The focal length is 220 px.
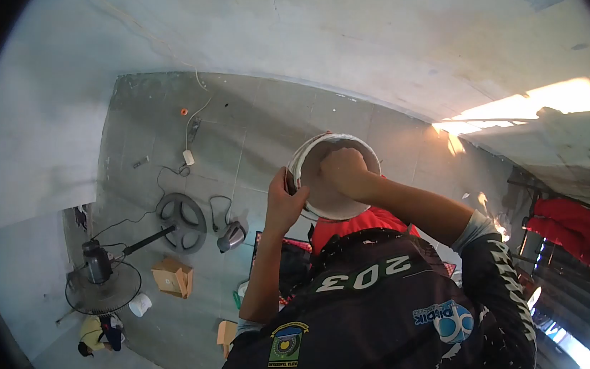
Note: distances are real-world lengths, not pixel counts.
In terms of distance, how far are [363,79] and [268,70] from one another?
57.7cm

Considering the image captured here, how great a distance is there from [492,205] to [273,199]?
1.983 metres

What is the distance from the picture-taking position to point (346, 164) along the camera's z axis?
39.0 cm

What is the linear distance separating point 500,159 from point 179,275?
279.3 cm

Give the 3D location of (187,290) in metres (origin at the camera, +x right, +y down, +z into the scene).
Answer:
(-0.873, 0.836, 1.449)

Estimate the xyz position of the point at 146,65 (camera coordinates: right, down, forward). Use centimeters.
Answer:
(-117.5, -93.8, 123.0)

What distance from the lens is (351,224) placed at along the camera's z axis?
22.79 inches

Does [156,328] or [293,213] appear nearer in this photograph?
[293,213]

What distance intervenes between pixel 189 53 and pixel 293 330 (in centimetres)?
139.1

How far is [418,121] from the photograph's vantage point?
1348 mm

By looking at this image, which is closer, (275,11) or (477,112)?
(275,11)

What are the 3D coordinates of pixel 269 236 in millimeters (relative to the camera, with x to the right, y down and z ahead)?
(-47, 96, 396)

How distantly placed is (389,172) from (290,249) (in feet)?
2.716

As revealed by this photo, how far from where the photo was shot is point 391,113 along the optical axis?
133.5cm

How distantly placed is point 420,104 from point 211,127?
4.470 feet

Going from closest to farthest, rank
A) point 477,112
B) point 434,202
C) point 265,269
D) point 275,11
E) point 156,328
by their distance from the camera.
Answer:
point 434,202, point 265,269, point 275,11, point 477,112, point 156,328

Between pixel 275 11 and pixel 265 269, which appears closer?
pixel 265 269

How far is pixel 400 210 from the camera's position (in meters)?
0.331

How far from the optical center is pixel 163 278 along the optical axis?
1336 millimetres

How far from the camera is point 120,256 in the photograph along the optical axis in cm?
82.8

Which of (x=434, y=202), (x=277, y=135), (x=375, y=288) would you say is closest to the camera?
(x=375, y=288)

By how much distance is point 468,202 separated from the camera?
133.9cm

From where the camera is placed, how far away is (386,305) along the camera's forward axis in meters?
0.195
